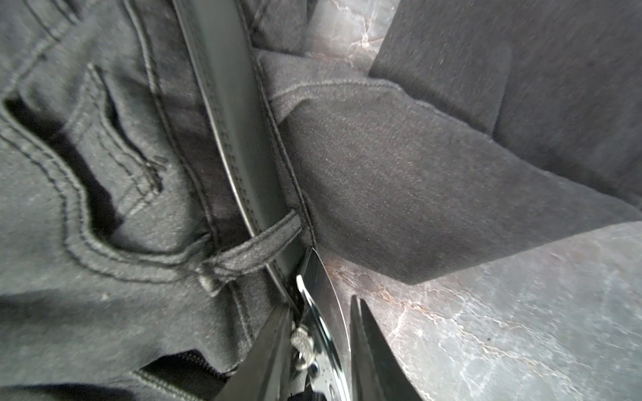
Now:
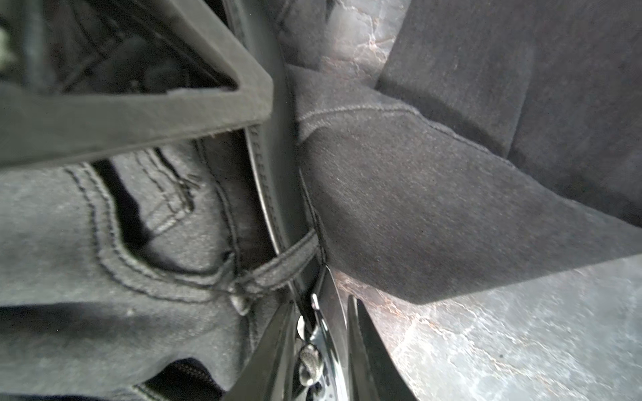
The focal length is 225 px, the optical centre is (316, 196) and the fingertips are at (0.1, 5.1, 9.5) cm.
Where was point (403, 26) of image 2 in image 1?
[393, 22]
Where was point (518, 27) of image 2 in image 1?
[498, 27]
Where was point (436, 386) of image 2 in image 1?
[428, 370]
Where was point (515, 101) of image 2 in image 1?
[496, 93]
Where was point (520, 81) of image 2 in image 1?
[500, 76]
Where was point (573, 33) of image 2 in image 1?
[547, 34]
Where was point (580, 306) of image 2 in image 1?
[560, 290]
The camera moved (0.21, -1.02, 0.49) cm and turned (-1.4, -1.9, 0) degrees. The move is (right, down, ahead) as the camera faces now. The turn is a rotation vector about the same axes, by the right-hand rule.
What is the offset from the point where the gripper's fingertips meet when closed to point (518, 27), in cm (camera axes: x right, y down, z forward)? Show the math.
In image 1: (498, 27)
Lens distortion: small, but non-square pixels can throw off triangulation
Estimated depth ≈ 13.4 cm
Right of the camera ≈ 12.1 cm
Down from the camera ≈ -9.4 cm
Offset = (right, down, depth) − fingertips = (12.1, -9.4, 13.4) − (0.1, 5.1, 9.5) = (12.0, -14.5, 3.9) cm
Between the fingers? no
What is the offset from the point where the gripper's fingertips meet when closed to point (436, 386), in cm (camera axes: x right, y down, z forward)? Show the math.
In image 1: (428, 370)
Lens distortion: small
Corrected for the turn = (428, 370) rotated by (1.4, 1.9, 0) degrees = (435, 364)
Parallax in y = 364 − 386 = -22 px
Pixels from centre = 364 − 196 = 168 px
Depth = (focal length × move down − pixels from centre × move ahead) ÷ parallax = (225 × (-1.02) − 168 × 0.49) ÷ (-22) = (-229.5 − 82.32) ÷ (-22) = -311.82 ÷ (-22) = 14.2 cm
Right of the camera ≈ 7.6 cm
Down from the camera ≈ 11.2 cm
Offset = (right, down, depth) − fingertips = (7.6, 11.2, 14.2) − (0.1, 5.1, 9.5) = (7.5, 6.1, 4.7) cm
Between the fingers? no
